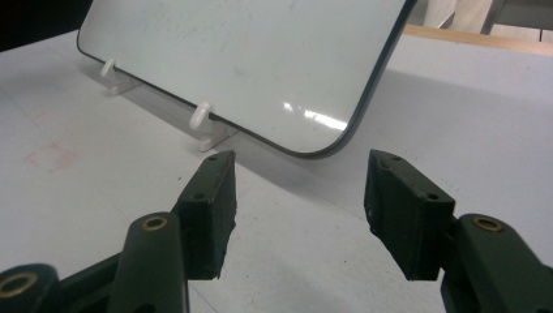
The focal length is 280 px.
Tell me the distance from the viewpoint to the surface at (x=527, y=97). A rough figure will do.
It's roughly 251 millimeters from the lens.
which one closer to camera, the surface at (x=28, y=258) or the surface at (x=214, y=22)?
It's the surface at (x=28, y=258).
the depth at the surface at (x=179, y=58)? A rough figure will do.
The surface at (x=179, y=58) sits about 255 millimeters away.
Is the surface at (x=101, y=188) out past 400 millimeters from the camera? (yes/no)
no
